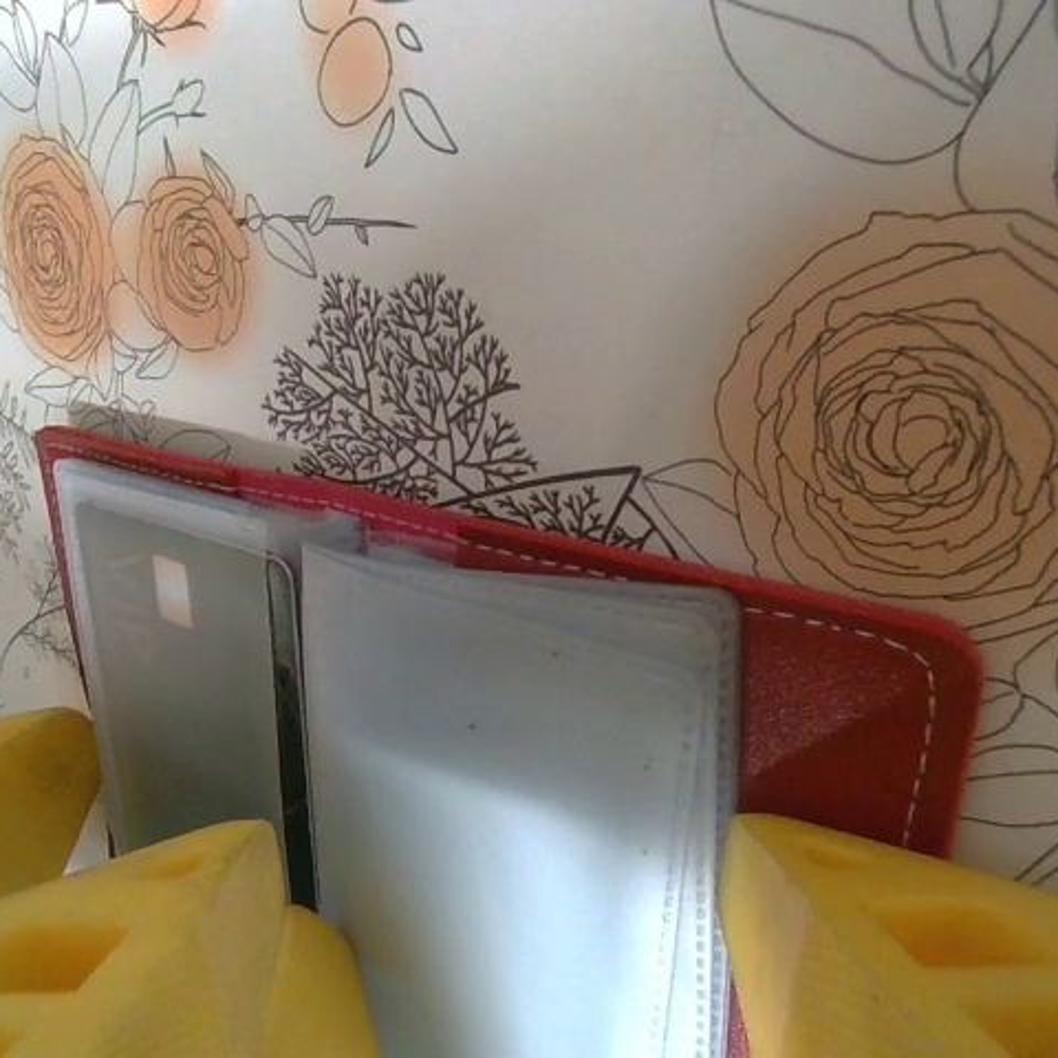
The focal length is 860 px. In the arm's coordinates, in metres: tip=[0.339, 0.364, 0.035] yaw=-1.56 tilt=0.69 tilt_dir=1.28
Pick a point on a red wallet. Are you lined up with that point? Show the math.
Red wallet: pixel (860, 693)
Going straight down, the gripper lands at: (557, 811)
Offset right in the image ~ 0.030 m
Offset up in the image ~ 0.021 m
Image right, in the arm's axes = (cos(yaw), sin(yaw)) = (cos(-1.56), sin(-1.56)) = (0.011, -1.000)
Image up, in the arm's axes = (-sin(yaw), cos(yaw)) = (1.000, 0.011)
Move = offset right * image right + offset up * image up = 0.030 * (0.011, -1.000) + 0.021 * (1.000, 0.011) = (0.021, -0.030) m
Target = tip + move = (0.339, 0.364) + (0.021, -0.030) = (0.360, 0.334) m
Distance to move = sqrt(0.021**2 + (-0.030)**2) = 0.037 m
Lined up (within 0.02 m)? 0.037 >= 0.02, so no
